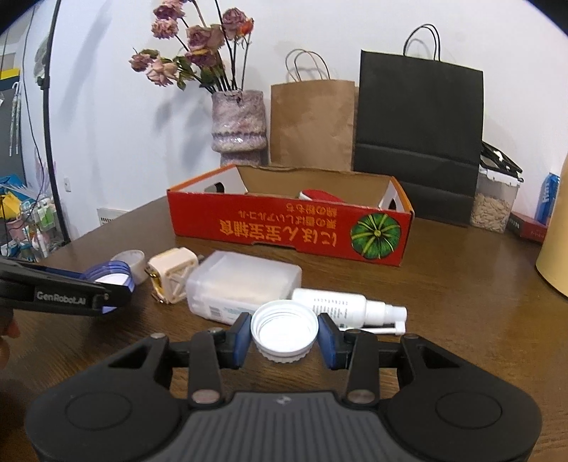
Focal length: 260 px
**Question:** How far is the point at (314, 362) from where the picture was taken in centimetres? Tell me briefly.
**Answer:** About 18.3 cm from the camera.

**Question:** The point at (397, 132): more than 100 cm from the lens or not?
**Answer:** no

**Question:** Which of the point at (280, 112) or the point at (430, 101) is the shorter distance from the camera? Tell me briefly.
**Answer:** Looks like the point at (430, 101).

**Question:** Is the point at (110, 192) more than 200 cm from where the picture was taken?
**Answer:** no

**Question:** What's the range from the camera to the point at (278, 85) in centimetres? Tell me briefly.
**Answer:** About 52.7 cm.

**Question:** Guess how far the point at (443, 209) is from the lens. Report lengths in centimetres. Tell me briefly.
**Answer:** It's roughly 44.1 cm from the lens.

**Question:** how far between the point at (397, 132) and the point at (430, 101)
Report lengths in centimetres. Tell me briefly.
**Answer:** roughly 9.4 cm

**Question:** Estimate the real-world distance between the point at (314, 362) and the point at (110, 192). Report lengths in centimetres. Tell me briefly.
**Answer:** approx 119.0 cm

